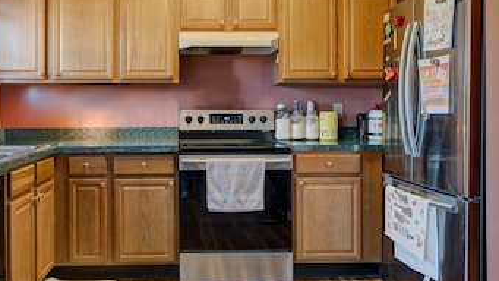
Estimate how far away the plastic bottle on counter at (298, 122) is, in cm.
339.8
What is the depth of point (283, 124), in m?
3.46
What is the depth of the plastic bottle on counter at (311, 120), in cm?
339.1
